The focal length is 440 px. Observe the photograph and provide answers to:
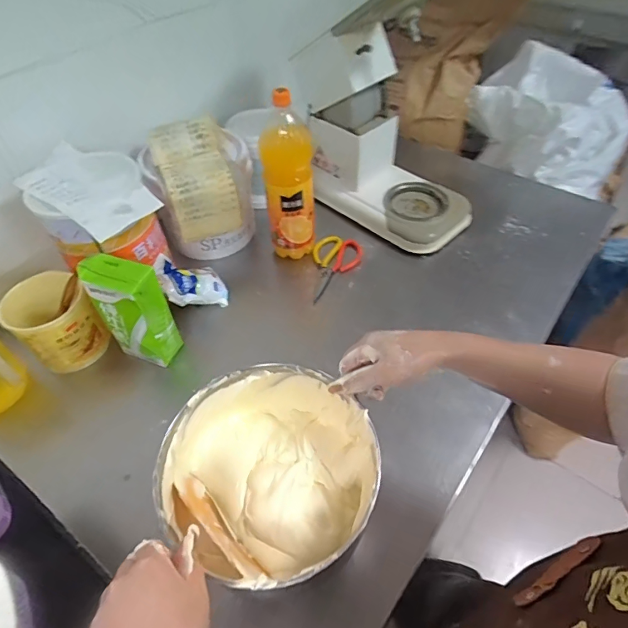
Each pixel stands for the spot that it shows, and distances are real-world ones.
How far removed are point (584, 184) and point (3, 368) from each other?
1.38m

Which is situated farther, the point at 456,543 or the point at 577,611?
the point at 456,543

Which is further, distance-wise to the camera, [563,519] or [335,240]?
[563,519]

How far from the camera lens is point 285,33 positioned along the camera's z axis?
0.98 metres

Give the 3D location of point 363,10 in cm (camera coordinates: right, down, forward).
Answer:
(8.8, -53.8, 78.3)

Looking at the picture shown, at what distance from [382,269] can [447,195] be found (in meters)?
0.25

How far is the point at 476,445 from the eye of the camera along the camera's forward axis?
0.68m

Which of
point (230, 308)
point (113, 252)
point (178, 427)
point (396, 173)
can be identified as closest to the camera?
point (178, 427)

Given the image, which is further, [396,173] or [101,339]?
[396,173]

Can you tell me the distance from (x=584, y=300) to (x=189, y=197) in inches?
38.22

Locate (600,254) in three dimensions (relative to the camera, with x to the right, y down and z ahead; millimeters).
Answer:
(762, -159, 1176)

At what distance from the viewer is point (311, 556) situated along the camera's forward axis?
45.9 centimetres

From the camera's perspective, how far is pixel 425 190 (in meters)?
1.04

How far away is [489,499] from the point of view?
1412 mm

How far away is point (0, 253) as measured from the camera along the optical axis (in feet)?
2.69

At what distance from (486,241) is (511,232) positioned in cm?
6.9

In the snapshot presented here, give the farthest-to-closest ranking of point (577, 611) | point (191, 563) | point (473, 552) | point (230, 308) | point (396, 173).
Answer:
point (473, 552) > point (396, 173) > point (230, 308) > point (191, 563) > point (577, 611)

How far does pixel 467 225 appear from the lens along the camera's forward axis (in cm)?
101.3

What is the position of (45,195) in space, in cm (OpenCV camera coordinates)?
(-42.0, -18.6, 69.0)

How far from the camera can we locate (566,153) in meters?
1.17

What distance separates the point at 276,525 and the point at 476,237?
2.555 ft

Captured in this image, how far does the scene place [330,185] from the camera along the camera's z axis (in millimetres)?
1062

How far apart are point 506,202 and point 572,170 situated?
177 mm
